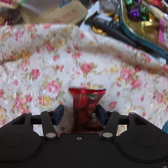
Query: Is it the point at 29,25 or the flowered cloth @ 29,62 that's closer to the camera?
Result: the point at 29,25
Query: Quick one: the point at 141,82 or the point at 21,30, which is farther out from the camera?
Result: the point at 141,82
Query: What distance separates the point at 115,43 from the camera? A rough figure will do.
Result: approximately 16 centimetres
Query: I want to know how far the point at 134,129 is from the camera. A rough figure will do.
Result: approximately 6 centimetres
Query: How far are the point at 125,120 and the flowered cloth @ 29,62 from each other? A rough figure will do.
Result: approximately 23 centimetres
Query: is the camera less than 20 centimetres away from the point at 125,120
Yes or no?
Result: yes
